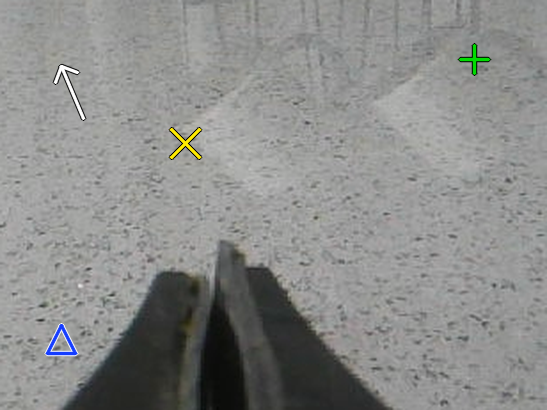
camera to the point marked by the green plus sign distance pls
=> Maybe 43.0cm.
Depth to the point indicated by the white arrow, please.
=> About 45.0cm.
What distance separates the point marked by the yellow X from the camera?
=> Roughly 36.0cm.
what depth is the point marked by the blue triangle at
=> Roughly 24.8cm.
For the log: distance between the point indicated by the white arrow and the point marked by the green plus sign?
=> I'd say 21.1cm.
